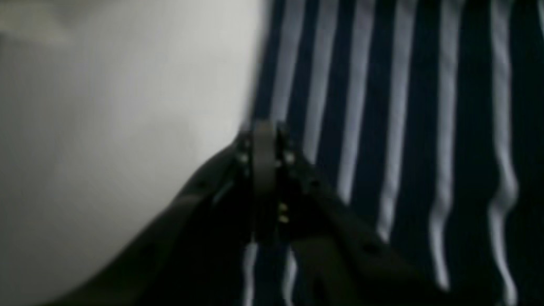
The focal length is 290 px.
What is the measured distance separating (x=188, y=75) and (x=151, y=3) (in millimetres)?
120

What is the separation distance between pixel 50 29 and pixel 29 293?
31.6 cm

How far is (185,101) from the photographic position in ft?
0.768

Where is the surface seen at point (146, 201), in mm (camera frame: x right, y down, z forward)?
(-97, 37, 216)

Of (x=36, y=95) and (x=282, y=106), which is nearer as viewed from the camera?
(x=282, y=106)

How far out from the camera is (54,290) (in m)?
0.221

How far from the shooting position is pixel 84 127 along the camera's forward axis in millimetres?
272

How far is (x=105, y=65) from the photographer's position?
0.959ft

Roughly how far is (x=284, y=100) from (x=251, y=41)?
0.205 ft

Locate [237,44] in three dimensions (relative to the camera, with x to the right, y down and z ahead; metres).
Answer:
(-0.029, -0.089, 0.235)

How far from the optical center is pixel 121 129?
0.824ft

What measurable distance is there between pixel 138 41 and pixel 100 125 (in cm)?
9.2

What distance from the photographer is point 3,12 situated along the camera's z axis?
408 mm

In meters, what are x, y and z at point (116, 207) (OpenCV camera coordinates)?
(-0.125, 0.044, 0.225)

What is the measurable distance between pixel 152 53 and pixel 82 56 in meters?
0.110

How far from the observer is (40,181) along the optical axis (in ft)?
0.885

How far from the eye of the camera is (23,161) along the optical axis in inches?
11.42

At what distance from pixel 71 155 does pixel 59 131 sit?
0.130 ft

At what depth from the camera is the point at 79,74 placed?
0.305m
